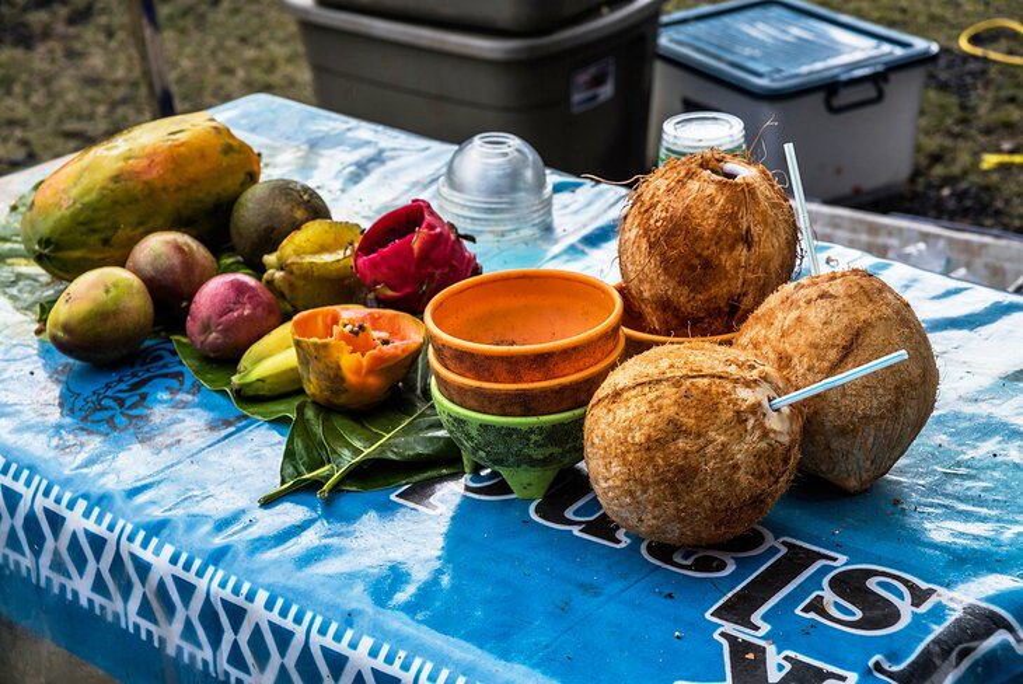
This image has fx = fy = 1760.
Tell me the distance from the camera to the orange plastic bowl at 524,325. A rough figure will do.
Roughly 1.3 meters.
Tell me if the coconut at 691,443 would slide into a 0.073 meters opening without touching the sides. Reply YES or NO.
NO
Measure how far the papaya at 139,194 and the coconut at 691,443 are from each other. A rough figure will do.
roughly 0.7 meters
How far does the green plastic bowl at 515,443 sit from the brown coconut husk at 834,348? A rough figure will do.
Straight line: 0.2 meters.
